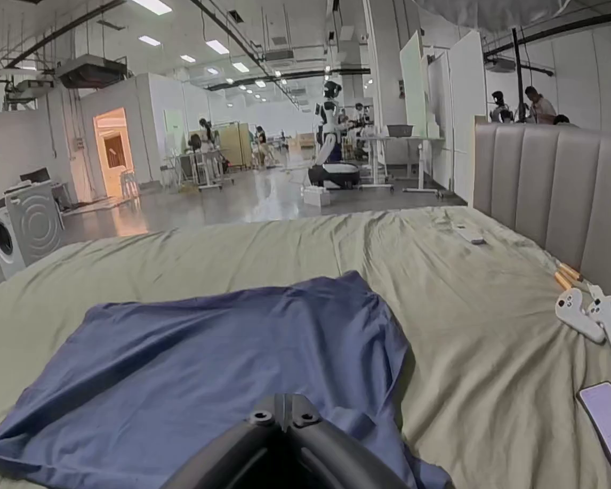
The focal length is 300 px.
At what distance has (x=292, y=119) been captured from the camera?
23.515 ft

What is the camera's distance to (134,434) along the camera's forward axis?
0.293m

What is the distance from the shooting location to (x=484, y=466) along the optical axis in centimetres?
22.9

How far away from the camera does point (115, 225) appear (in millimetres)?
3895

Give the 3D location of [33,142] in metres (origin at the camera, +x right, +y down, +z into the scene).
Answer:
(-6.581, -2.714, 5.153)

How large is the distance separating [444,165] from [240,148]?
4965 mm

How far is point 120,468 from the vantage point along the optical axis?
0.240 metres

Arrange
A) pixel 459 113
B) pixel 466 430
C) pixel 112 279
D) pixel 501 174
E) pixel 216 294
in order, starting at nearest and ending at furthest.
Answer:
pixel 466 430 < pixel 216 294 < pixel 112 279 < pixel 501 174 < pixel 459 113

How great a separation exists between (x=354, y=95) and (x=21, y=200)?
7.105m

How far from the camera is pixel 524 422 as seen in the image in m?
0.266

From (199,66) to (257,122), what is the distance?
2.223 meters

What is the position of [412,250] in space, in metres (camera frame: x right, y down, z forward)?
(0.290, 0.014, 0.785)

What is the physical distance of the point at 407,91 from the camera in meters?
4.150

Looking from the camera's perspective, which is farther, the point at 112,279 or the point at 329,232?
the point at 329,232

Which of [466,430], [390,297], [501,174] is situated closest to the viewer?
[466,430]

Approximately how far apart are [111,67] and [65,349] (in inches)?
305.83

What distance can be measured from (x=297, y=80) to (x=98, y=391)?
7.824 metres

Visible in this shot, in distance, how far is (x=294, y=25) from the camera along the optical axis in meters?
6.663

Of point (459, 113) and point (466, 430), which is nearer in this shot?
point (466, 430)

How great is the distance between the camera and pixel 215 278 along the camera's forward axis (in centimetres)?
72.2

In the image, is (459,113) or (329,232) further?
(459,113)

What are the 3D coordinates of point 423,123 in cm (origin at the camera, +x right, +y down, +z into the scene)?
(155.9, -160.0, 364.1)

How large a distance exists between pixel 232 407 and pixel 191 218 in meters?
3.561
